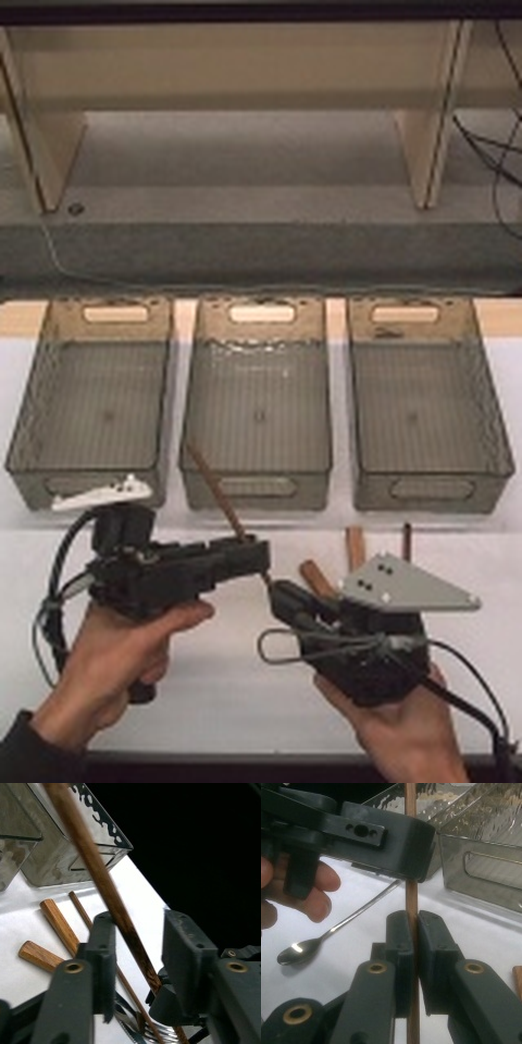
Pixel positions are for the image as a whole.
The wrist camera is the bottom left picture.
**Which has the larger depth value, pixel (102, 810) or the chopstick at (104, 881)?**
The more distant is pixel (102, 810).

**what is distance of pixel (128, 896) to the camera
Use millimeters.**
Looks like 422 millimeters.

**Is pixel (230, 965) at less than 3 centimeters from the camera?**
No

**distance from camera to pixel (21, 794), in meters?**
Its depth is about 0.233 meters.

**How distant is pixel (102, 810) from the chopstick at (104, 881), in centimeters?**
About 32.9 centimeters.

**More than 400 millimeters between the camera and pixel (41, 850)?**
No

